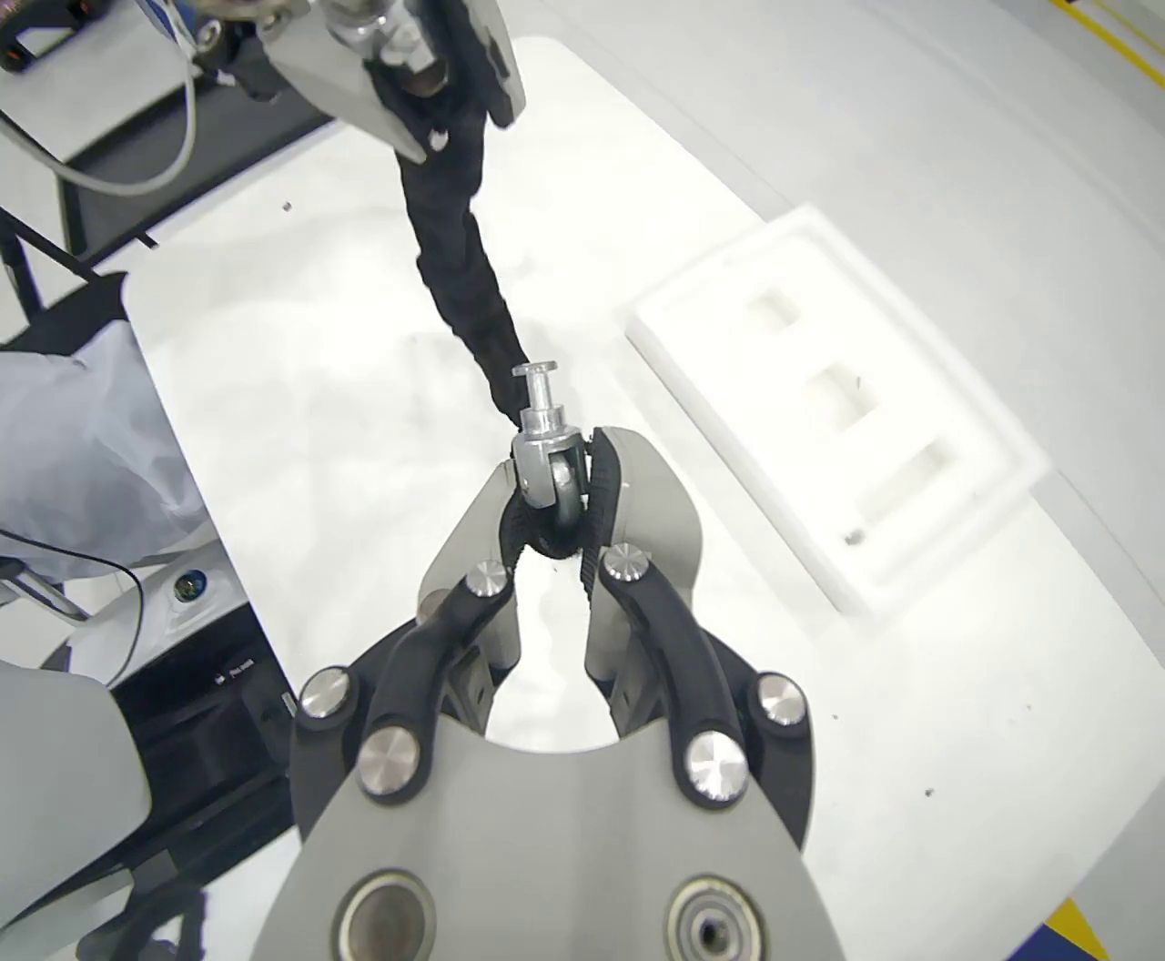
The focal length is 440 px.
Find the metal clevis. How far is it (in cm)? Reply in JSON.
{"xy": [547, 456], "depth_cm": 11.3}
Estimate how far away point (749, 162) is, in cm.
122.3
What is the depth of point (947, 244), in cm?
112.9
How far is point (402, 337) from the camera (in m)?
0.426
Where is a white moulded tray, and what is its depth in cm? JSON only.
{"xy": [710, 290], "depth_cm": 38.6}
